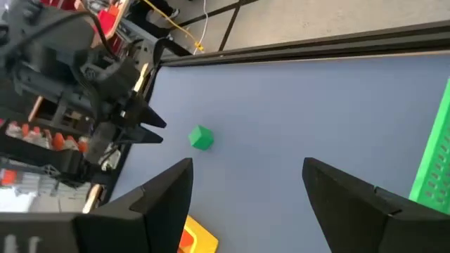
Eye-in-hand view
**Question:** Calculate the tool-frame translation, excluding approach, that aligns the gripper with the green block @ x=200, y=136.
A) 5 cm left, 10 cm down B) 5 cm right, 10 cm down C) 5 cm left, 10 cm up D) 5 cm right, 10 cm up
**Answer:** A

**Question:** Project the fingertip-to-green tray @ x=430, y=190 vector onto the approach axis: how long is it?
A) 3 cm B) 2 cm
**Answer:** A

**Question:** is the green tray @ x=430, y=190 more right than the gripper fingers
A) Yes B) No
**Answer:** A

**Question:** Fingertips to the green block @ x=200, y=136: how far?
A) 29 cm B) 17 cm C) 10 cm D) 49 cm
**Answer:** A

